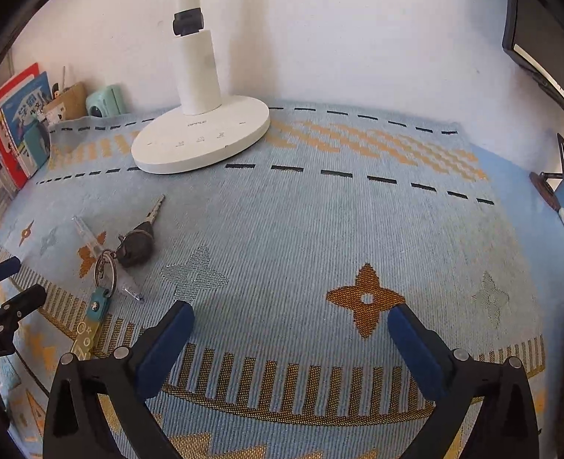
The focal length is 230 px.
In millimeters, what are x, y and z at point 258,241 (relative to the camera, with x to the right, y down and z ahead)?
(-14, 7, 137)

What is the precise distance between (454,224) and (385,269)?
8.1 cm

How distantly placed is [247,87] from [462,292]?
32.1cm

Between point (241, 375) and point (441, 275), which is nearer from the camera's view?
point (241, 375)

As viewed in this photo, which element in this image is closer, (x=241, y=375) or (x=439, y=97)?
(x=241, y=375)

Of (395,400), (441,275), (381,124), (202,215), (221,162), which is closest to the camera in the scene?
(395,400)

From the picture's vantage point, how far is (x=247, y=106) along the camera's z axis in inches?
8.99

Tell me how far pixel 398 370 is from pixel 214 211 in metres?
0.148

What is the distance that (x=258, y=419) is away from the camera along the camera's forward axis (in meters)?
0.076

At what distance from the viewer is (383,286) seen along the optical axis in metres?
0.116

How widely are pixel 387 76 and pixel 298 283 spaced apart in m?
0.270

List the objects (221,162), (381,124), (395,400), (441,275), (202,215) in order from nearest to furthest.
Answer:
(395,400) → (441,275) → (202,215) → (221,162) → (381,124)

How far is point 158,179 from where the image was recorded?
0.596 ft

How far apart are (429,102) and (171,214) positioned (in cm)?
32.6

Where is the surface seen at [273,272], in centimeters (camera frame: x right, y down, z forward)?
(-0.5, 2.3, 12.4)

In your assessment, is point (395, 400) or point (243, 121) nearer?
point (395, 400)

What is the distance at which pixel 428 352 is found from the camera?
61mm

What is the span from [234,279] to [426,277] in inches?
4.50

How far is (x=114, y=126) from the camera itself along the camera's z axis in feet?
0.933

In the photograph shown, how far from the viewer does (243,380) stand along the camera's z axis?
8.9cm

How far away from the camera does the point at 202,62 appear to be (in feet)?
0.605

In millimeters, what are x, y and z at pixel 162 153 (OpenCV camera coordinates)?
(-109, -70, 180)

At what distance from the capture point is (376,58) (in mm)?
202
